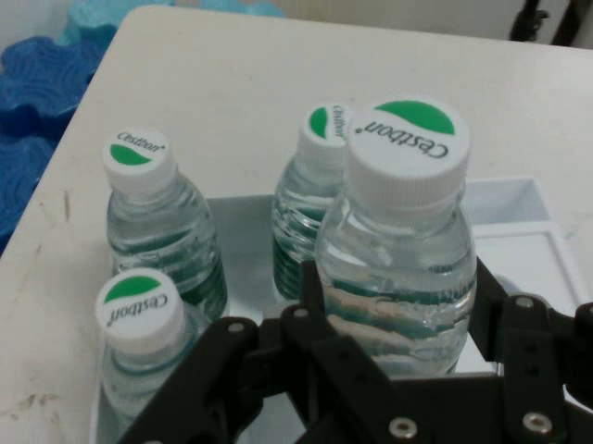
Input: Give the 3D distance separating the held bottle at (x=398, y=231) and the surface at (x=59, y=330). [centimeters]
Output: about 34.9 cm
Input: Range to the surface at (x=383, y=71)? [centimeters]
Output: about 60.8 cm
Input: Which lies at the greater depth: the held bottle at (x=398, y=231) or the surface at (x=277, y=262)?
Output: the surface at (x=277, y=262)
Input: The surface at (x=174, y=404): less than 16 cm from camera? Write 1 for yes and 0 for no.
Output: 1
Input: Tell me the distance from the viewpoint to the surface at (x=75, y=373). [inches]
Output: about 15.9 in
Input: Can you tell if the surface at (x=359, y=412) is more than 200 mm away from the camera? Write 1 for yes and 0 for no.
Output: 0
